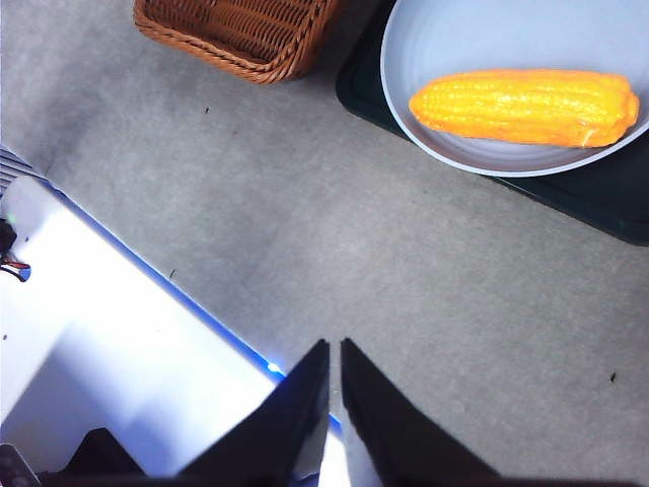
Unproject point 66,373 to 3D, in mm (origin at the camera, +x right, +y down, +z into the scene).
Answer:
(-253, 125, 436)

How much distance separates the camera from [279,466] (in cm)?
6.7

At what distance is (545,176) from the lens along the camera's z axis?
1.016 ft

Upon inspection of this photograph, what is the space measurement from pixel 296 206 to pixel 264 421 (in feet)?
1.015

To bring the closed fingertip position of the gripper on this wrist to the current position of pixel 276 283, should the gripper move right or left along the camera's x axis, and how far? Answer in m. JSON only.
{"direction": "left", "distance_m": 0.047}

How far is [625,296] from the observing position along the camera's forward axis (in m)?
0.280

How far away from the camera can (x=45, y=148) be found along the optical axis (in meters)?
0.524

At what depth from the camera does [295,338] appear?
357 mm

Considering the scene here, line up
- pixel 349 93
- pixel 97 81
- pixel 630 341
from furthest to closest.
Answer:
1. pixel 97 81
2. pixel 349 93
3. pixel 630 341

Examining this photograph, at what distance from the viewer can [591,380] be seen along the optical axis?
278 mm

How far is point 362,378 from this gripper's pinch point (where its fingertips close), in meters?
0.028

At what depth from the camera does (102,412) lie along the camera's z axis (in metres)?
0.410

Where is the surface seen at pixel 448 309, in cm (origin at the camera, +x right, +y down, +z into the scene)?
(8.1, 4.7, 31.8)

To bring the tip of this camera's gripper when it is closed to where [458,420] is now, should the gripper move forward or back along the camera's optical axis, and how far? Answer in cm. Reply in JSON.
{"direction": "forward", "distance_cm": 17.8}

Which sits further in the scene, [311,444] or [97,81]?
[97,81]

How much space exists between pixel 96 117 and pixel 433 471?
54.1 centimetres

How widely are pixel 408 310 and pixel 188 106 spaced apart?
29.7 cm

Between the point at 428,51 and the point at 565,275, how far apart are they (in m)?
0.196

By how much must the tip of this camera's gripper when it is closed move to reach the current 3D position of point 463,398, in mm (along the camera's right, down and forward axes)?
(86, 73, 180)

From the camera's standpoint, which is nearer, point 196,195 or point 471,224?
point 471,224

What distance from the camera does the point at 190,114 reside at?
450mm

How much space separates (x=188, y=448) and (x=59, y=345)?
181 mm

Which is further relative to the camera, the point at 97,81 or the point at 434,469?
the point at 97,81

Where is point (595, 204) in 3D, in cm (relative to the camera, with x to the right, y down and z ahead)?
(16.8, -2.4, 29.3)

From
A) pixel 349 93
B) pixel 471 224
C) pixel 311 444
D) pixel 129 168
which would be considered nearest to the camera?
pixel 311 444

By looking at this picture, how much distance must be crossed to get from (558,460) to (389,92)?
0.268m

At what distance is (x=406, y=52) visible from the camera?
13.93 inches
